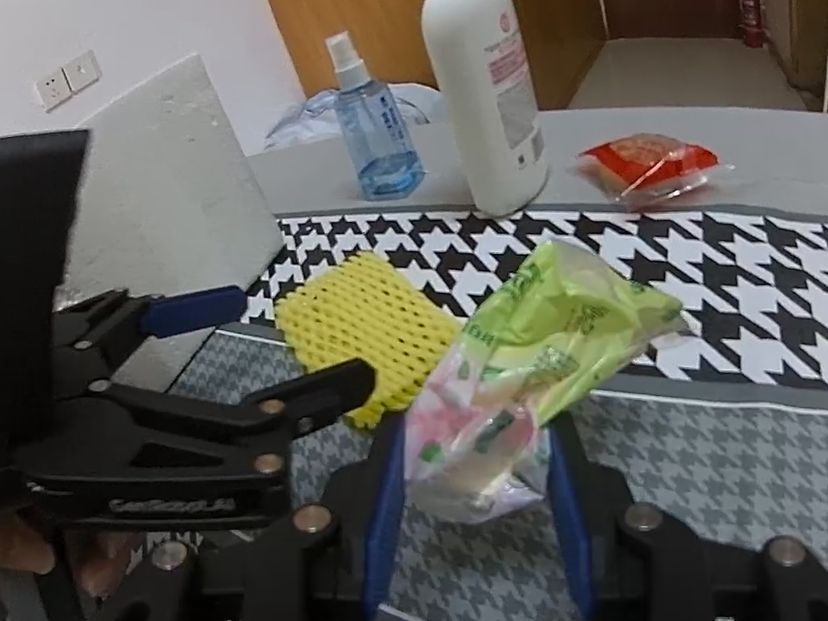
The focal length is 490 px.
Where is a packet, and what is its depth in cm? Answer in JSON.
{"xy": [565, 322], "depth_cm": 11.6}
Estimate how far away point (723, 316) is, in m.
0.197
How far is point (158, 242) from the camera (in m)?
0.238
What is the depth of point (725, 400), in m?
0.167
